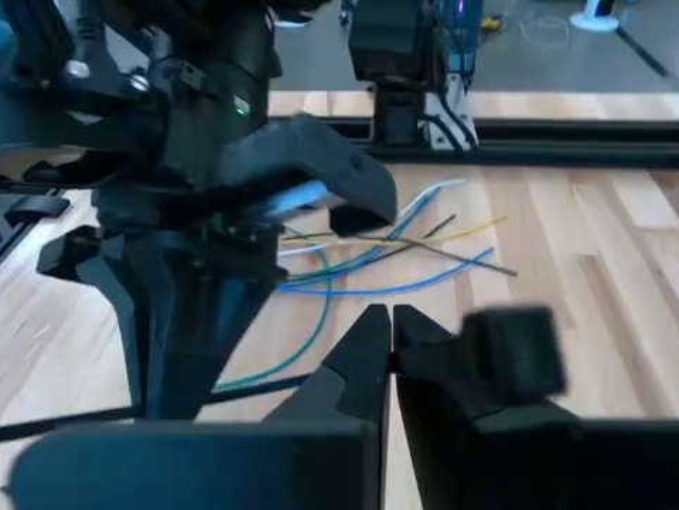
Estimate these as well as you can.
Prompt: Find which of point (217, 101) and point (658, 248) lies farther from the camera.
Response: Point (658, 248)

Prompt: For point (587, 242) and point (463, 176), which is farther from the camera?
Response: Point (463, 176)

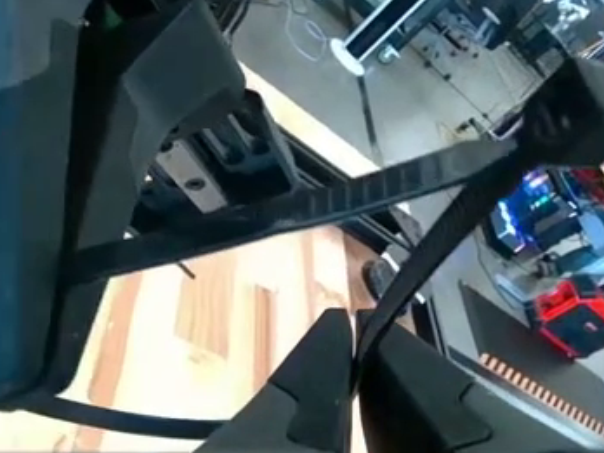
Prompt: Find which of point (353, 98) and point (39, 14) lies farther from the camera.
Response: Point (353, 98)

